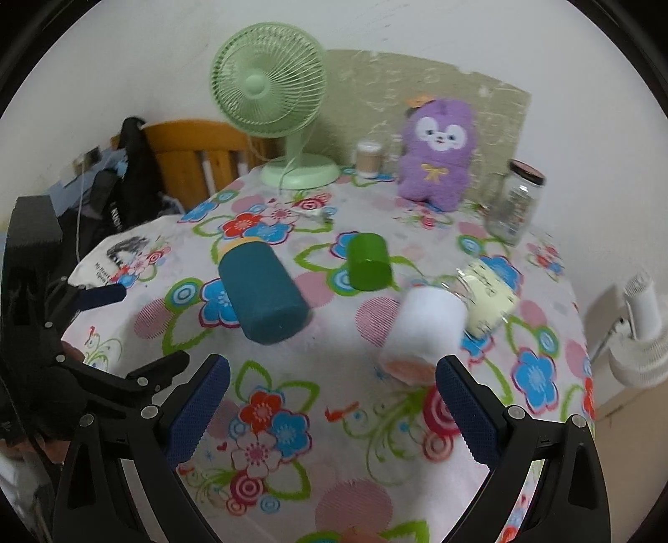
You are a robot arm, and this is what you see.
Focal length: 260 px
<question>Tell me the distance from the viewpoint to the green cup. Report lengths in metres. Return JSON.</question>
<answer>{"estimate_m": 0.269}</answer>
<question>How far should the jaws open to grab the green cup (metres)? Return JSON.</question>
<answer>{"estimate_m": 0.045}</answer>
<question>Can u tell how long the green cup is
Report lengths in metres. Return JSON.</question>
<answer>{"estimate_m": 0.066}</answer>
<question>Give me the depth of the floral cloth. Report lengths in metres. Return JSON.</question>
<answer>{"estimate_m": 0.179}</answer>
